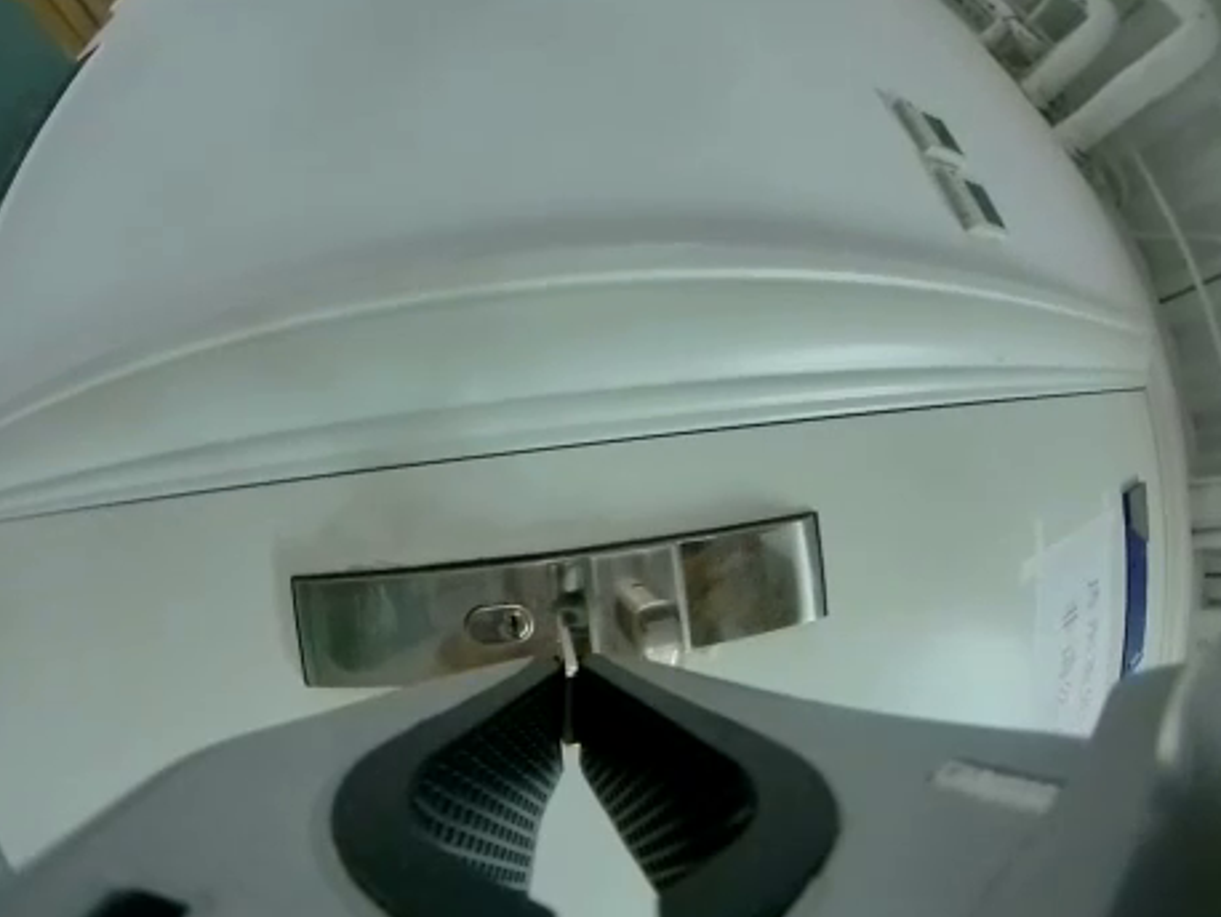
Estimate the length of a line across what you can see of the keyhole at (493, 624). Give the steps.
True size: about 3.9 cm
Opposite edges: (464, 627), (533, 621)
Size in the image = sqrt((533 - 464)^2 + (627 - 621)^2) = 69 px
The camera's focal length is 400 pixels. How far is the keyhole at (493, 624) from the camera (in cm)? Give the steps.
Distance from the camera = focal length * true size / size in the image = 400 * 3.9 / 69 = 22.6 cm
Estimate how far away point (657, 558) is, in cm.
22.0
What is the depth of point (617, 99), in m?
0.268
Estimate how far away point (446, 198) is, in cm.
24.6
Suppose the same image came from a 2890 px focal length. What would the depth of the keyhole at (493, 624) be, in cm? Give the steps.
Distance from the camera = focal length * true size / size in the image = 2890 * 3.9 / 69 = 163.3 cm
